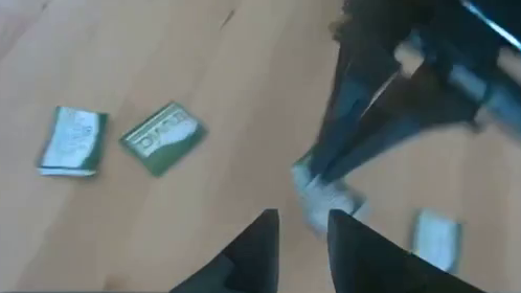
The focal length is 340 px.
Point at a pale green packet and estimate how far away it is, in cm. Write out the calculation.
Pixel: (70, 158)
Edges: (48, 139), (102, 149)
Span in the image = sqrt((102 - 48)^2 + (149 - 139)^2) = 55 px
Physical span ≈ 3.7 cm
Depth = focal length * physical span / span in the image = 340 * 3.7 / 55 = 22.9 cm
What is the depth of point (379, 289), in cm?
6.8
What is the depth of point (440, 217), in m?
0.27
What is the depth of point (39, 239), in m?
0.21
